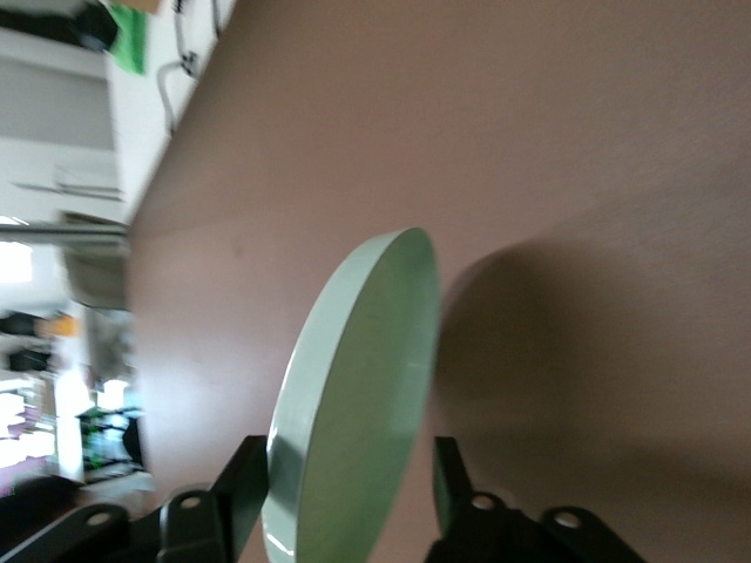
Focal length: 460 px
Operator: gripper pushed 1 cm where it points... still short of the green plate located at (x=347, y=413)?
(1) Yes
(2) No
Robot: 1
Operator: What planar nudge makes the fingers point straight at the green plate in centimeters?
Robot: Left by 0.3 cm, up by 0.8 cm.
